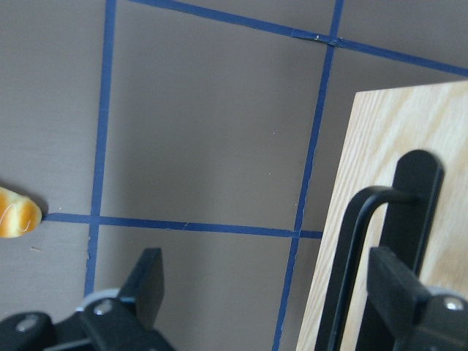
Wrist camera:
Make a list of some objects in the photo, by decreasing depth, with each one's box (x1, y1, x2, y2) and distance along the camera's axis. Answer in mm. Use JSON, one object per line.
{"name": "yellow bread roll", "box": [0, 187, 42, 238], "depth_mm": 332}
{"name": "wooden board", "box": [296, 82, 468, 351], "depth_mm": 219}

